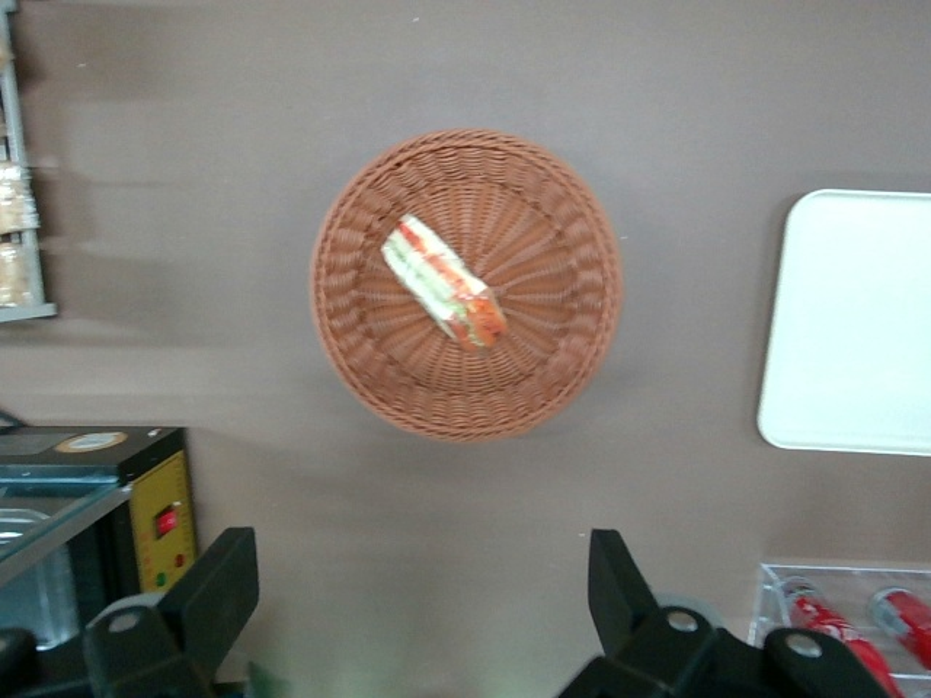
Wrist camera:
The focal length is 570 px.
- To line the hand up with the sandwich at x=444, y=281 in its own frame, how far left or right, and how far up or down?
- left 0.8 cm, then up 6.2 cm
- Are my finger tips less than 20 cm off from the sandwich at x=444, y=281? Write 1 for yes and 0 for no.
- 0
